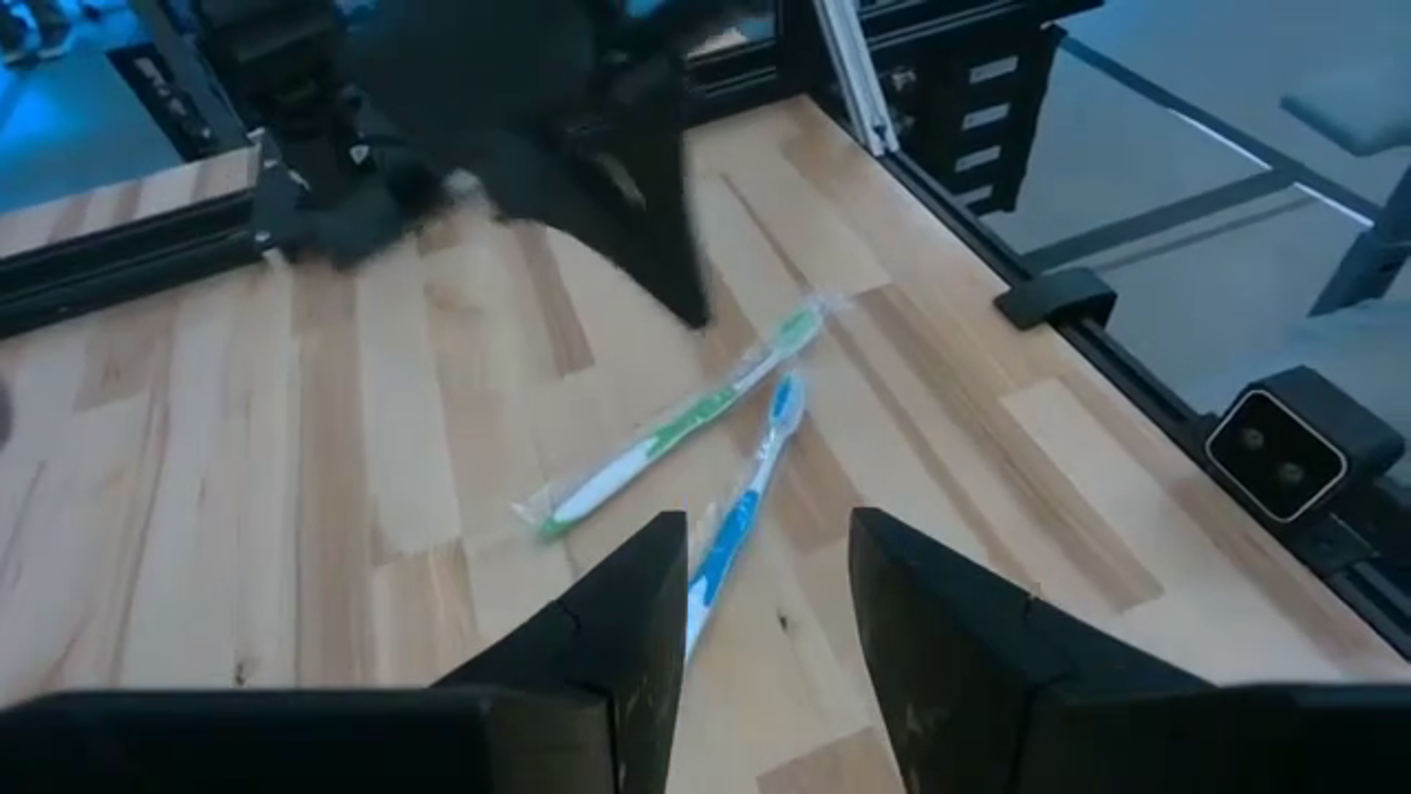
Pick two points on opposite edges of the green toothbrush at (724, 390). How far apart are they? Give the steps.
Actual size ≈ 19.7 cm
Edge pixels: (544, 537), (825, 309)
Apparent size = sqrt((825 - 544)^2 + (537 - 309)^2) = 362 px
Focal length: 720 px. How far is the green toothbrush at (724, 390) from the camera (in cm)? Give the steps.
Distance from the camera = focal length * actual size / apparent size = 720 * 19.7 / 362 = 39.2 cm
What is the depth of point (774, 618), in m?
0.292
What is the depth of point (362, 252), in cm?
23.1
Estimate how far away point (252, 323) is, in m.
0.461
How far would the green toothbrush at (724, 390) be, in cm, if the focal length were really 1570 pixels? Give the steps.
Distance from the camera = focal length * actual size / apparent size = 1570 * 19.7 / 362 = 85.4 cm
